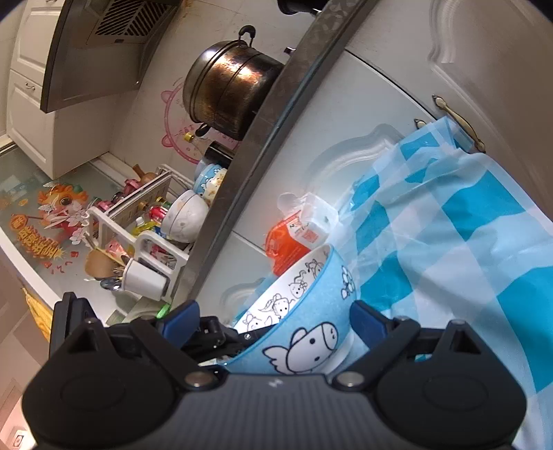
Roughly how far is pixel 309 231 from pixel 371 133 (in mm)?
181

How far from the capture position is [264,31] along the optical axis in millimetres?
671

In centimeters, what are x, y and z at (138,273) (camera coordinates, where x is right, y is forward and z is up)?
(-38.0, 64.1, -8.5)

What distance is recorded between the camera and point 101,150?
40.87 inches

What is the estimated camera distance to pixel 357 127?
0.353 m

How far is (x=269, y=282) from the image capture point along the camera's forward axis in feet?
1.823

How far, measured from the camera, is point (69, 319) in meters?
0.138

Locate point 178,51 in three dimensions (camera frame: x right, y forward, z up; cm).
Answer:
(-38.2, 76.1, 75.3)

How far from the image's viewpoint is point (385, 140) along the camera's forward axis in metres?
0.351

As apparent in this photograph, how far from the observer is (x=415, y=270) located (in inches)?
6.46

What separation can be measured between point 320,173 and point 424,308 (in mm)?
313

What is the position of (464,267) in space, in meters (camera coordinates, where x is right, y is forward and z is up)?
(0.109, 0.119, -0.014)

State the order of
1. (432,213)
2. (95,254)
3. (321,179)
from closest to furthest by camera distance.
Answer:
(432,213)
(321,179)
(95,254)

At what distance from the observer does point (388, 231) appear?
240 mm

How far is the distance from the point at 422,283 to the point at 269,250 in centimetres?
30.6

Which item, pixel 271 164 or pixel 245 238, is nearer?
pixel 271 164

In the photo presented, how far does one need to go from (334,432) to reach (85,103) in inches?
47.52

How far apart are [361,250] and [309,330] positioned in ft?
0.592

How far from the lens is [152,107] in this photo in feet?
3.029

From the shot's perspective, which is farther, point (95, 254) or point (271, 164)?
point (95, 254)

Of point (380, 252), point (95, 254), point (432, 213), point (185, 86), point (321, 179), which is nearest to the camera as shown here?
point (432, 213)

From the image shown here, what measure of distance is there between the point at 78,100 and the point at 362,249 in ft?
3.216

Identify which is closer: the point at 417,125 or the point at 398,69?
the point at 398,69
